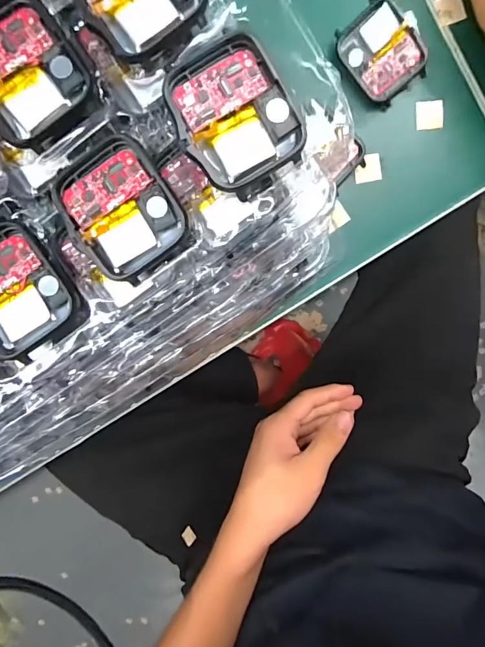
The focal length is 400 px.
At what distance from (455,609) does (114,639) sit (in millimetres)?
1079

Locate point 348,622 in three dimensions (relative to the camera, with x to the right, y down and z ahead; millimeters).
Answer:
(84, 237, 316)

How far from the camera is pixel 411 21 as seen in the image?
209 millimetres

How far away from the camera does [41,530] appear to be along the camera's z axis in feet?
3.178

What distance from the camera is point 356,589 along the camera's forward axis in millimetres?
324

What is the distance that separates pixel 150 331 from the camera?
177 millimetres

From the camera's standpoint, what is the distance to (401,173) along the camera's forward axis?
0.239 meters

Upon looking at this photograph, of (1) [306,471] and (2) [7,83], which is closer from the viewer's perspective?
(2) [7,83]

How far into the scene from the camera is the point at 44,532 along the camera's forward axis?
0.971 meters

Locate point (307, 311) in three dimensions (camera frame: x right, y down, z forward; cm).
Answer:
(15.5, -2.8, 94.7)

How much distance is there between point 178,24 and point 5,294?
11.2 centimetres

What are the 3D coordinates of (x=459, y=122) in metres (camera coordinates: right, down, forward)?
(0.127, -0.118, 0.234)

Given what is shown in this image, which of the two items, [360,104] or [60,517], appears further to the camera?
[60,517]

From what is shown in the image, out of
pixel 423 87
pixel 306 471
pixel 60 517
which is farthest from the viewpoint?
pixel 60 517

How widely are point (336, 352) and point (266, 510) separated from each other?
225 mm

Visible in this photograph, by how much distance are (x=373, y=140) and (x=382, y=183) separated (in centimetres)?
2.5

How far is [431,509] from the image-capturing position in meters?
0.399

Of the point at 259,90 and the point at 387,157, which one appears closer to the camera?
the point at 259,90

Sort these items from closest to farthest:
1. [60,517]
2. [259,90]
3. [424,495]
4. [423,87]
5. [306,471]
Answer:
[259,90] → [423,87] → [306,471] → [424,495] → [60,517]

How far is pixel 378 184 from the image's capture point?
23.8 centimetres

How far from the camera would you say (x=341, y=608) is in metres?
0.323

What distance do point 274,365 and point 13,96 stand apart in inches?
23.03

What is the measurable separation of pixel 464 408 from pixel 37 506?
37.94 inches
